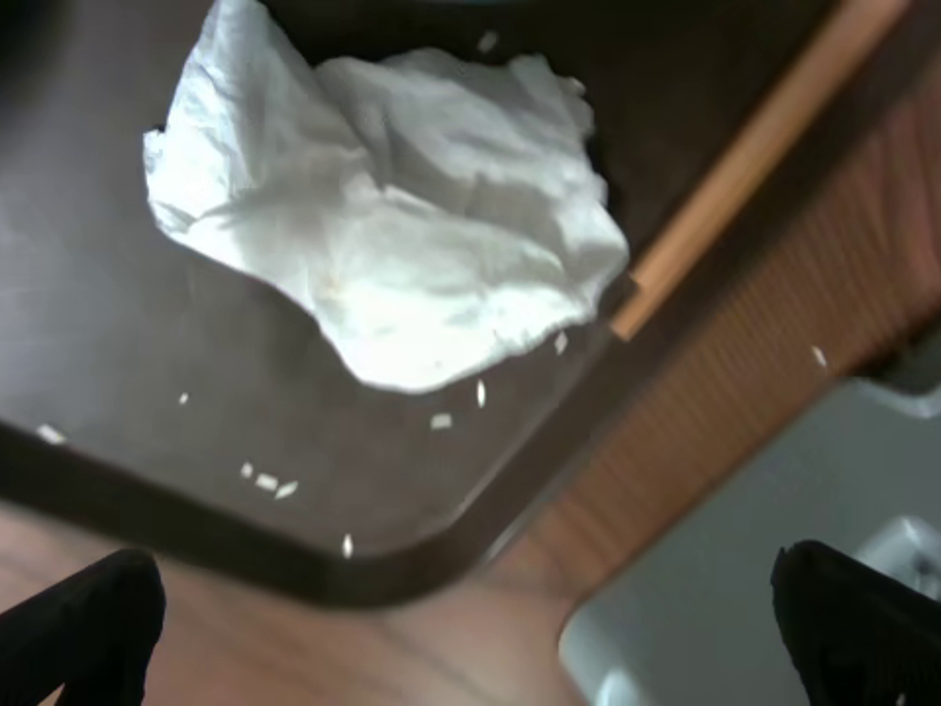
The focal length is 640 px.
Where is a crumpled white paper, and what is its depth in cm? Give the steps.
Pixel: (404, 216)
Endpoints: (143, 159), (627, 256)
Apparent span = sqrt((627 - 143)**2 + (256 - 159)**2) = 494 px
True span ~ 12.6 cm
Depth = focal length * true span / apparent span = 640 * 12.6 / 494 = 16.3 cm
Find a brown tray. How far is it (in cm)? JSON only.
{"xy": [426, 573], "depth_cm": 21.5}
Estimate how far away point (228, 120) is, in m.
0.134
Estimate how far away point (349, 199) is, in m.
0.151
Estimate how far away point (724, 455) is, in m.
0.263
